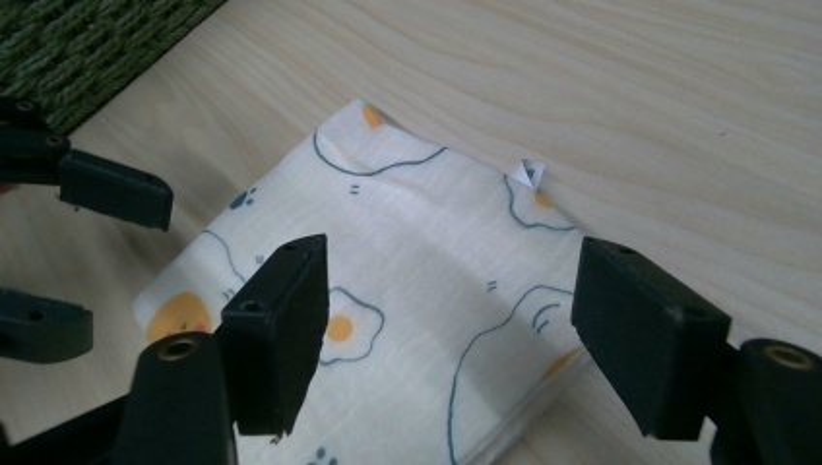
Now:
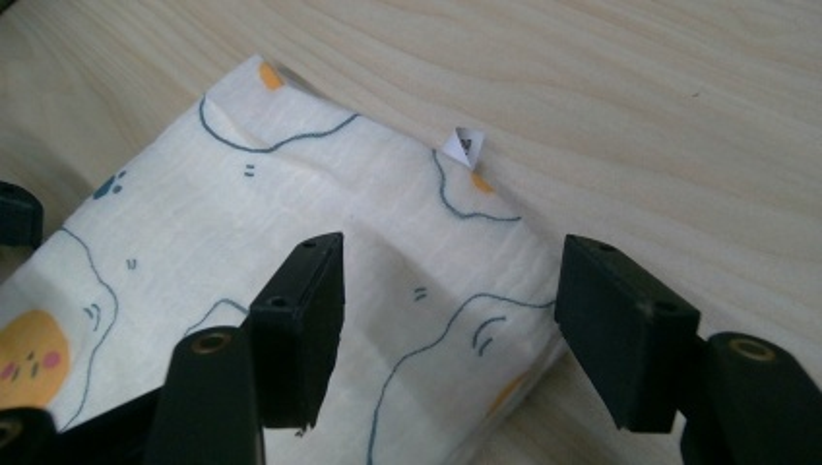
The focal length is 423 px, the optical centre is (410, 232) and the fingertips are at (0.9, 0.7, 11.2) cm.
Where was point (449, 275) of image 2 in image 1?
[515, 271]
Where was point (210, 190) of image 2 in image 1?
[322, 204]
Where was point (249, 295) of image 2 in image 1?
[355, 285]
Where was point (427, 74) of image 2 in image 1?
[494, 115]
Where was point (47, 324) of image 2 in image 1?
[195, 303]
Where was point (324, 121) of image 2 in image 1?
[419, 152]
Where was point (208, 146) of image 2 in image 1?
[321, 170]
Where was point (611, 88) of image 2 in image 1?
[649, 127]
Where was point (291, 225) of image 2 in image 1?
[390, 232]
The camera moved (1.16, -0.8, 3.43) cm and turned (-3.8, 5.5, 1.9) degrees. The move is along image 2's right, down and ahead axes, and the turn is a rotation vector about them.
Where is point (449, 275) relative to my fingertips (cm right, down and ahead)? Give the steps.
Match in image 1: (515, 271)
Lens distortion: small
With the camera's turn undone = (515, 271) rotated by (3.8, -5.5, -1.9) degrees = (473, 240)
Disparity in y = 240 - 275 = -35 px
Pixels from centre = 240 - 232 = 8 px
Depth = (focal length * move down - pixels from centre * move ahead) / disparity = (423 * (-0.8) - 8 * 3.43) / (-35) = (-338.4 - 27.44) / (-35) = -365.84 / (-35) = 10.5 cm
Right of the camera = (x - centre x) * depth / focal length = (449 - 410) * 10.5 / 423 = 1.0 cm
Down from the camera = (y - centre y) * depth / focal length = (275 - 232) * 10.5 / 423 = 1.1 cm
Offset = (right, down, depth) - fingertips = (1.0, 1.1, 10.5) - (0.9, 0.7, 11.2) = (0.1, 0.4, -0.7) cm
Would the fingertips close on that exact spot? yes
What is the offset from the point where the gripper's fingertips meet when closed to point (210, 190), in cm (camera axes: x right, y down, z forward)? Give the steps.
Match in image 1: (322, 204)
Lens distortion: small
With the camera's turn undone = (322, 204) rotated by (3.8, -5.5, -1.9) degrees = (277, 178)
Disparity in x = 277 - 210 = 67 px
Pixels from centre = 277 - 410 = -133 px
Depth = (focal length * move right - pixels from centre * move ahead) / disparity = (423 * 1.16 - (-133) * 3.43) / 67 = (490.68 - (-456.19)) / 67 = 946.87 / 67 = 14.1 cm
Right of the camera = (x - centre x) * depth / focal length = (210 - 410) * 14.1 / 423 = -6.7 cm
Down from the camera = (y - centre y) * depth / focal length = (190 - 232) * 14.1 / 423 = -1.4 cm
Offset = (right, down, depth) - fingertips = (-6.7, -1.4, 14.1) - (0.9, 0.7, 11.2) = (-7.6, -2.1, 2.9) cm
Would the fingertips close on that exact spot? no
